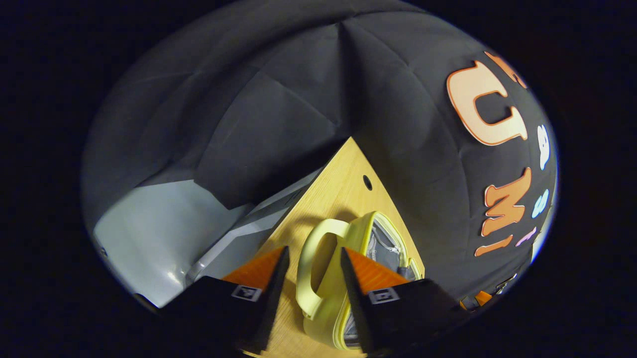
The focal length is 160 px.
Point to the case handle, then give the depth in cm. -> (318,263), 18.6cm
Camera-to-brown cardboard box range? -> I can't see the brown cardboard box here.
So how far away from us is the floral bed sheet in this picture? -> I don't see a floral bed sheet.
